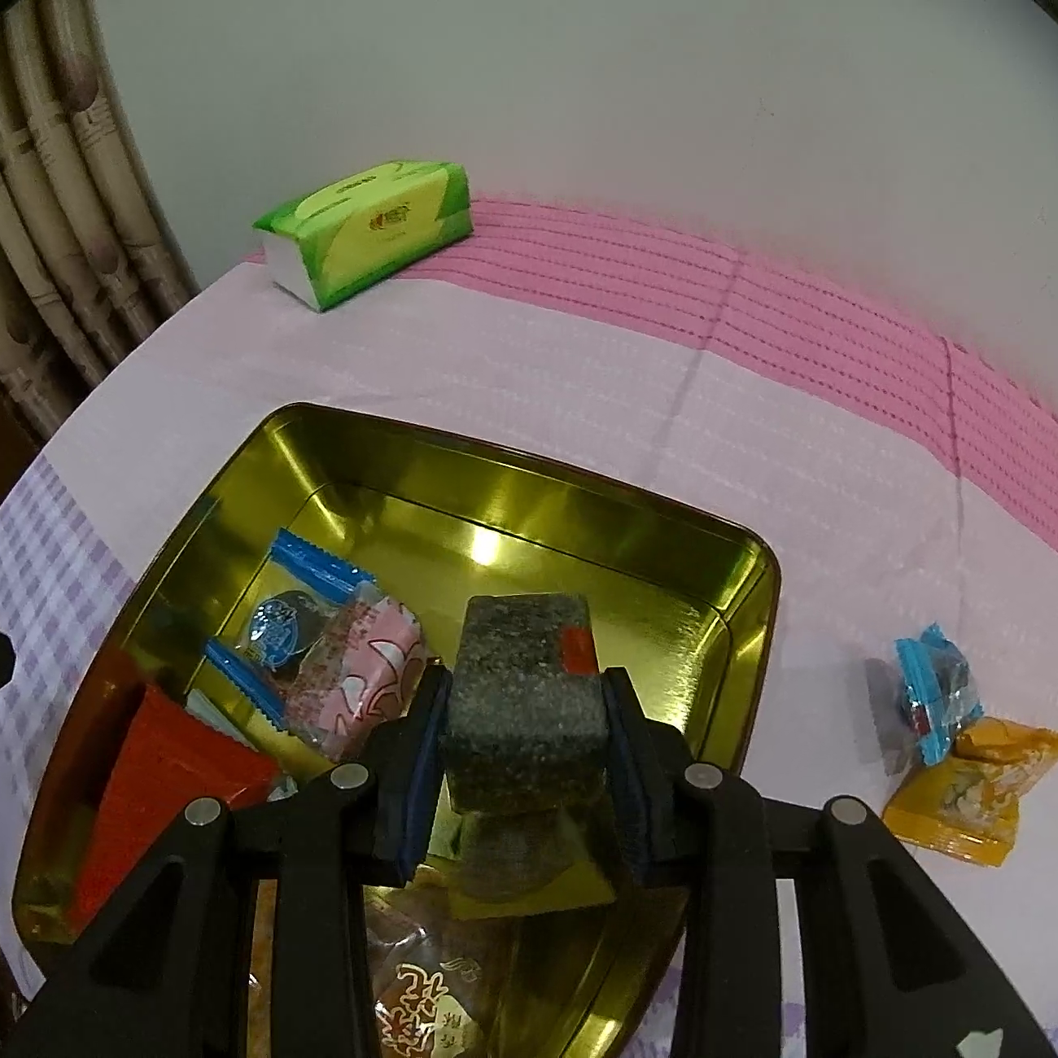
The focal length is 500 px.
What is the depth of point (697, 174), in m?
0.264
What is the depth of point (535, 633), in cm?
11.8
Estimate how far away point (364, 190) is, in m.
0.253
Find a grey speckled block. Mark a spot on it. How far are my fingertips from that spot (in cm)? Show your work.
Where the fingertips would meet: pixel (535, 685), depth: about 12.9 cm
Grey speckled block: pixel (524, 740), depth: about 9.2 cm
Forward = object depth - fingertip depth = 9.2 - 12.9 = -3.7 cm
Right of the fingertips: about -0.2 cm
Down from the fingertips: about 0.1 cm
Distance = sqrt(forward^2 + right^2 + down^2) = sqrt((-3.7)^2 + (-0.2)^2 + 0.1^2) = 3.7 cm
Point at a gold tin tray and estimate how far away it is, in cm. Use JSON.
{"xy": [452, 519], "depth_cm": 18.3}
